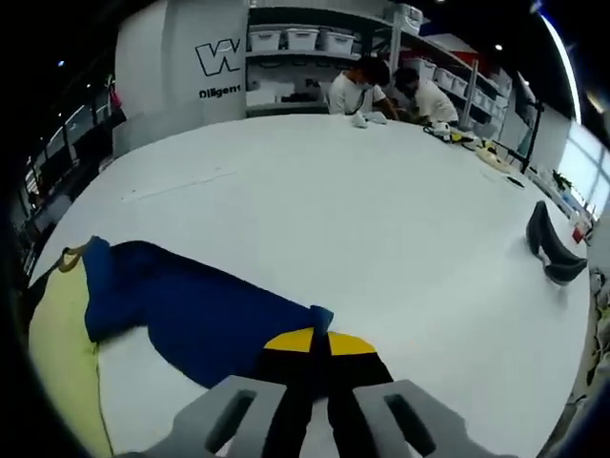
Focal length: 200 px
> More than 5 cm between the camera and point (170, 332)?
Yes.
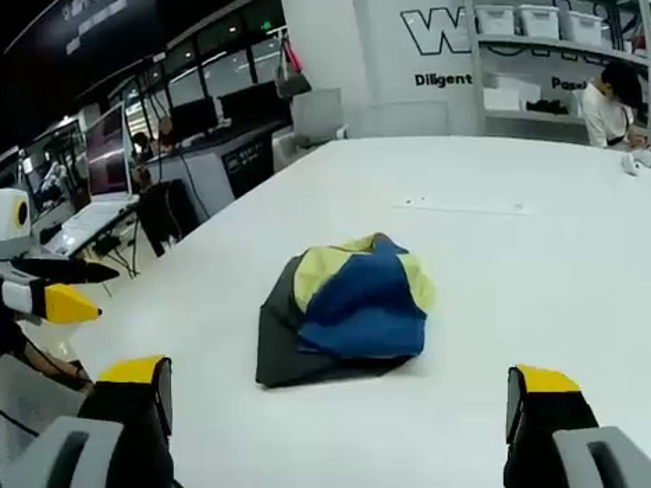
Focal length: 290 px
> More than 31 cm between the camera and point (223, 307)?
Yes.
